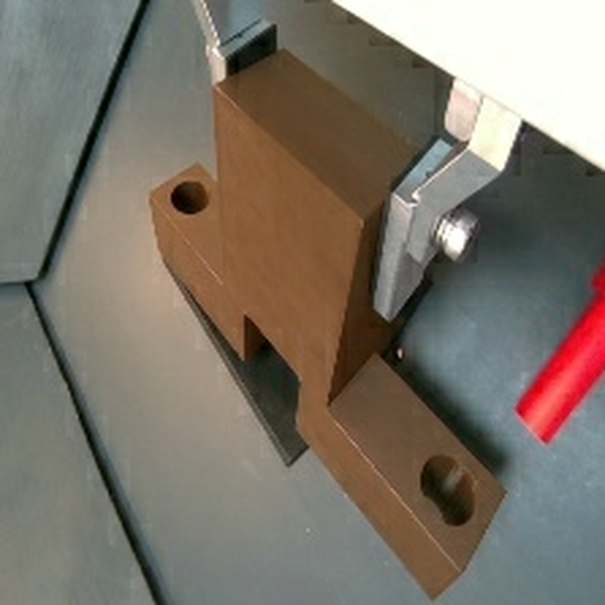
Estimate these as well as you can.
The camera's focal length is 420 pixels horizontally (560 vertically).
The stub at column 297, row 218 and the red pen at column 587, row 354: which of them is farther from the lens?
red pen

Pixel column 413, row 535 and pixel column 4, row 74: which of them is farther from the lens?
pixel column 4, row 74

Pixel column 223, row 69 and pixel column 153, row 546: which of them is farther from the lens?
pixel column 153, row 546

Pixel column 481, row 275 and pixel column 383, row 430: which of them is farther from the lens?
pixel column 481, row 275

